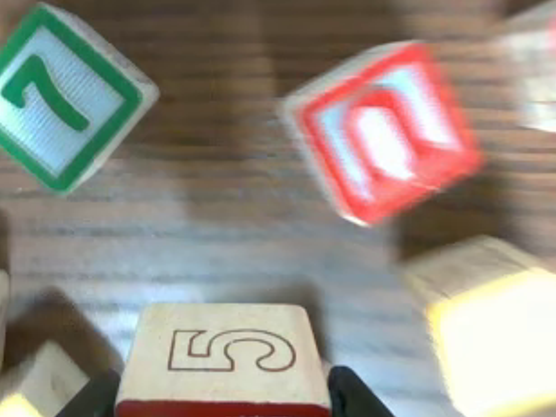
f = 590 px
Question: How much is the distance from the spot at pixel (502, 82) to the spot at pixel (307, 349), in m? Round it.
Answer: The spot at pixel (307, 349) lies at a distance from the spot at pixel (502, 82) of about 0.10 m.

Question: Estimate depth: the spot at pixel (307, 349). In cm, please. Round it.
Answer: The depth of the spot at pixel (307, 349) is 9 cm.

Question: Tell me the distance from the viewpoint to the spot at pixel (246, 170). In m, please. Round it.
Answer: The camera sees the spot at pixel (246, 170) at a depth of 0.16 m.

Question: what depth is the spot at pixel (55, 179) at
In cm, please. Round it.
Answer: In camera coordinates, the spot at pixel (55, 179) has a depth of 12 cm.

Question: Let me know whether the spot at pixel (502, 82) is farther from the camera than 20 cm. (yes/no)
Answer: No.

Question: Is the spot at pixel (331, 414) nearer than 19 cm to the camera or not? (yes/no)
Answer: Yes.

